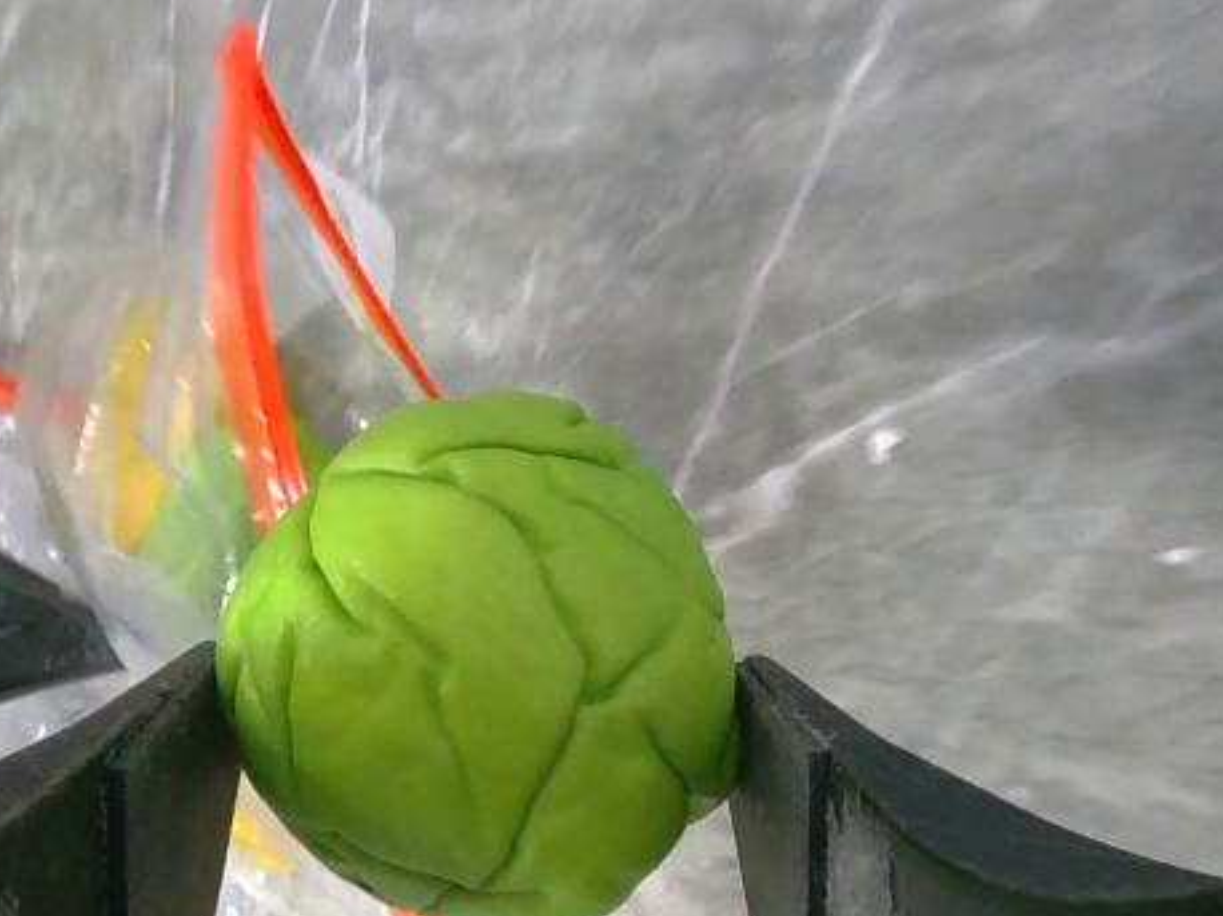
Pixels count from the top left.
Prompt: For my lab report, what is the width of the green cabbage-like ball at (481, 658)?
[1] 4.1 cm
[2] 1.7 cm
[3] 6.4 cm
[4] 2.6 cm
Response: [3] 6.4 cm

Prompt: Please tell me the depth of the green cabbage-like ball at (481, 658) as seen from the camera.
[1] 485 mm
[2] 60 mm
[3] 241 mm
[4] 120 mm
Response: [4] 120 mm

